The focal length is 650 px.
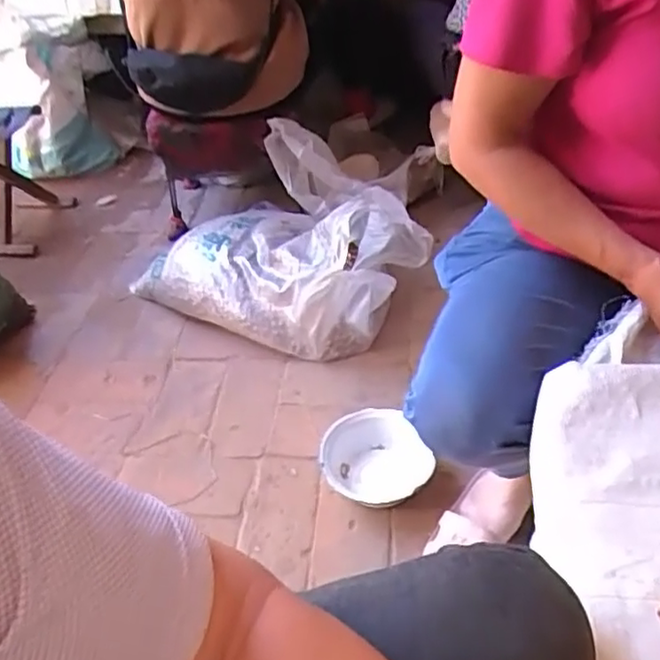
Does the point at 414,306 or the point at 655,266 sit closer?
the point at 655,266

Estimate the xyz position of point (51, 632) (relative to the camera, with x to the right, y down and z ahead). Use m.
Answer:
(-0.105, 0.113, 0.245)

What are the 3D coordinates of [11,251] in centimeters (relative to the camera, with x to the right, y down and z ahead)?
(-76.1, -18.7, 156.3)

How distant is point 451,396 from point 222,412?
59.9cm

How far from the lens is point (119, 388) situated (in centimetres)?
124.2

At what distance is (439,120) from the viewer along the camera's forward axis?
5.000 ft

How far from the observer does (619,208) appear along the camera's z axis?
71.5 centimetres

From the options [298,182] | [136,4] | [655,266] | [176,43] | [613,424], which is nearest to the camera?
[613,424]

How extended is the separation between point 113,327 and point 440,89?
35.12 inches

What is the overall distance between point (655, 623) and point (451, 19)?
1.76 meters

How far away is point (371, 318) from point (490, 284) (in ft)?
1.76

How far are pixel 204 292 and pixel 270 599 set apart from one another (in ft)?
3.10

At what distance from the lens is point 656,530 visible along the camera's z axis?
0.52 m

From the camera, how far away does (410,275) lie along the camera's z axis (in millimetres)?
1302

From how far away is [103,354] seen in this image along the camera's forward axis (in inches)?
52.21

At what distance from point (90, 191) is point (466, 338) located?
127.4 cm

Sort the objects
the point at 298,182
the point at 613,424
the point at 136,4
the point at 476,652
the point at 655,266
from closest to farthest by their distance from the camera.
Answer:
the point at 476,652
the point at 613,424
the point at 655,266
the point at 136,4
the point at 298,182

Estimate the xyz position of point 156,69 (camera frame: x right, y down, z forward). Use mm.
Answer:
(-305, -458, 1153)

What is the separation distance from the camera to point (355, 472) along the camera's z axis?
3.470 feet

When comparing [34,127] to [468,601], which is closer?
[468,601]

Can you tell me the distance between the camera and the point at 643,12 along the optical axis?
0.63 m

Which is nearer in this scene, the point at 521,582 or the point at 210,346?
the point at 521,582

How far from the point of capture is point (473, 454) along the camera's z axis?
2.172 feet
